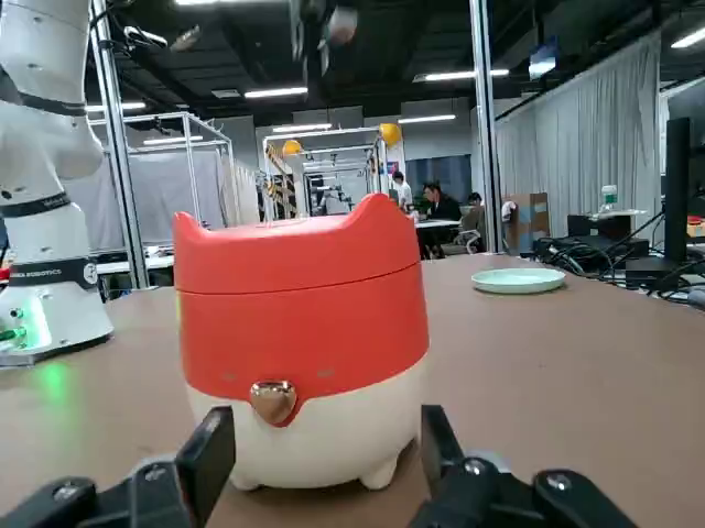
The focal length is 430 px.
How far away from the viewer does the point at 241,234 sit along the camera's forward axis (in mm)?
239

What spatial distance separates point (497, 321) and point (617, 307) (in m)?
0.20

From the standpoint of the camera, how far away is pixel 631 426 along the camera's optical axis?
0.33 meters

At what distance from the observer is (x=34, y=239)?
0.67 m

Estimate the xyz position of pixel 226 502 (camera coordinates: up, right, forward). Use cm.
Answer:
(-16.1, -8.7, 28.8)

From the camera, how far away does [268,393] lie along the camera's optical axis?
0.772 ft

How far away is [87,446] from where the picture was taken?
0.38 m

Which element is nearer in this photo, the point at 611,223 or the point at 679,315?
the point at 679,315

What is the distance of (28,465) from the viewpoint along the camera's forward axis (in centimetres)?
36.1

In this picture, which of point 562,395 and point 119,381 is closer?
point 562,395

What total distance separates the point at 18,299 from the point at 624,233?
1.30 m

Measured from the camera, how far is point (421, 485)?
287mm

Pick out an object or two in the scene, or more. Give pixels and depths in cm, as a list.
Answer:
- cooker [332,342]: 23.9 cm

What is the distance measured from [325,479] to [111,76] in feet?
4.98

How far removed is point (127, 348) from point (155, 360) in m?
0.12

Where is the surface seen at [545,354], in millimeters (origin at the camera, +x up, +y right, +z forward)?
(-105, 226, 500)

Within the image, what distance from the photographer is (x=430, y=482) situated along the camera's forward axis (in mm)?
129

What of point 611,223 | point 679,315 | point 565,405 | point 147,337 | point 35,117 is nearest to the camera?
point 565,405
